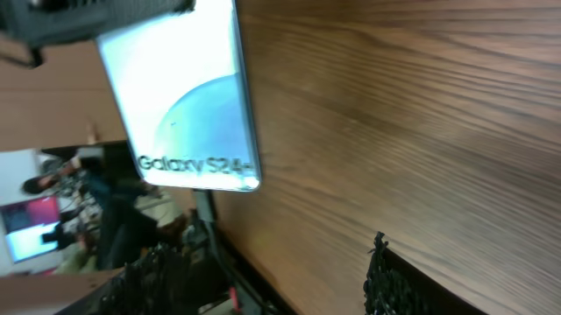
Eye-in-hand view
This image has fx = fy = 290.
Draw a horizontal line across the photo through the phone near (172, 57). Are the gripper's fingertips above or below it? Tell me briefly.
In the photo, the gripper's fingertips are below the phone near (172, 57).
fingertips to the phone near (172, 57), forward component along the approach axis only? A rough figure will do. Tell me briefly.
Around 6 cm to go.
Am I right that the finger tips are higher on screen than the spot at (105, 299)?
Yes.
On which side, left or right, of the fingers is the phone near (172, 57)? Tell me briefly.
The phone near (172, 57)? left.
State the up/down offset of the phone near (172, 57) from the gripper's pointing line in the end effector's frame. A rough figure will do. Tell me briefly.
6 cm up relative to the gripper axis.
